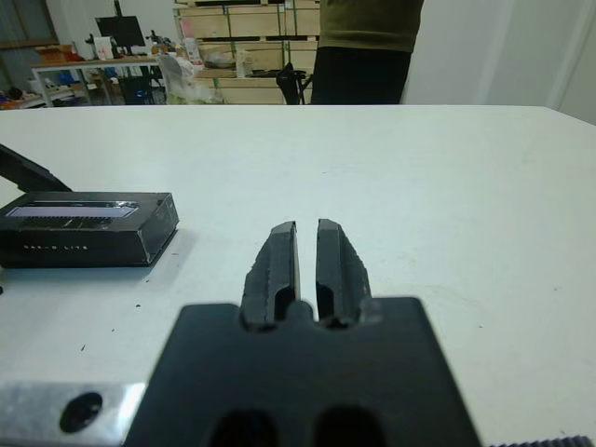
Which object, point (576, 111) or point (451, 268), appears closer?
point (451, 268)

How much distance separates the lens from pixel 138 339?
0.139 m

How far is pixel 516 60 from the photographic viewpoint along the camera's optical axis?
7.008ft

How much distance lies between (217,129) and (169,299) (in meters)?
0.401

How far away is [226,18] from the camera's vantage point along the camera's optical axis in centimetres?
243.2

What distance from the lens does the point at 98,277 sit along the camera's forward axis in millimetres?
176

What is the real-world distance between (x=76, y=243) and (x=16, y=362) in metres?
0.073

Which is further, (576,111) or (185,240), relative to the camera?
(576,111)

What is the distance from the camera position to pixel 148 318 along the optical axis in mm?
149

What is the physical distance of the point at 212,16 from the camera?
96.48 inches

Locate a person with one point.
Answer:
(363, 51)

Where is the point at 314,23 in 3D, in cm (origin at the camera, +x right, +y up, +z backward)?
(5.6, 178.7, -228.0)

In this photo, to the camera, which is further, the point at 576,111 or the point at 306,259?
the point at 576,111

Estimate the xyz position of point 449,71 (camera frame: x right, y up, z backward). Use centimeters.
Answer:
(116.5, 138.0, -225.8)

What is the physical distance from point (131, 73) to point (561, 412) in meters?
4.401

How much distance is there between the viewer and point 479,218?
0.759 ft

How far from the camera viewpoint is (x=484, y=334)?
0.139 metres

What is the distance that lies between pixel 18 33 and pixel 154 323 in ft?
18.576

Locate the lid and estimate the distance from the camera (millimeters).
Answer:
[33,172], 221 millimeters
